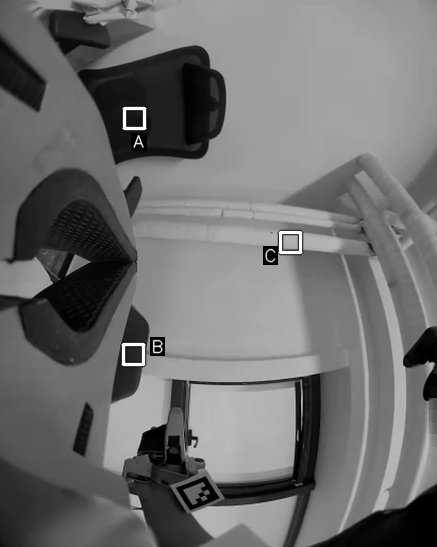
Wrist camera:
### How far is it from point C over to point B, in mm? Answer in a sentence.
distance from point C to point B is roughly 801 millimetres

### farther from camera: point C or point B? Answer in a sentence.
Of point C and point B, the one with the larger depth is point C.

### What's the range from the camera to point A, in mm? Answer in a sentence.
Point A appears at a camera distance of 452 millimetres.

